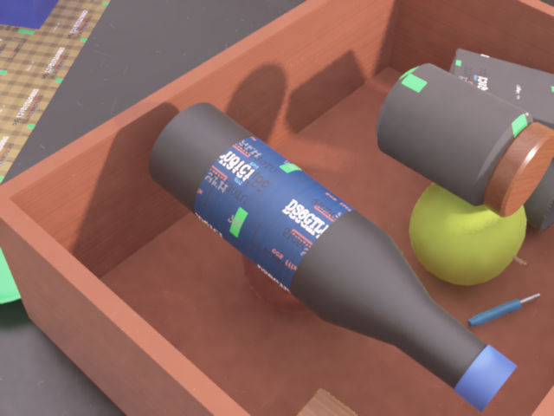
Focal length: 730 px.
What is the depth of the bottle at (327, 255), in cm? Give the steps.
True size ≈ 23.1 cm
Edges: (163, 128), (499, 388)
Apparent size = √((499 − 163)² + (388 − 128)²) = 425 px
Depth = focal length × true size ÷ apparent size = 730 × 23.1 ÷ 425 = 39.7 cm
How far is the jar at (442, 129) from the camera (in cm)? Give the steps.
True size ≈ 10.7 cm
Edges: (384, 100), (540, 179)
Apparent size = √((540 − 384)² + (179 − 100)²) = 175 px
Depth = focal length × true size ÷ apparent size = 730 × 10.7 ÷ 175 = 44.6 cm
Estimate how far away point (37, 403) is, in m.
0.453
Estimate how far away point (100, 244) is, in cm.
49.3
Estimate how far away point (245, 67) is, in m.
0.509
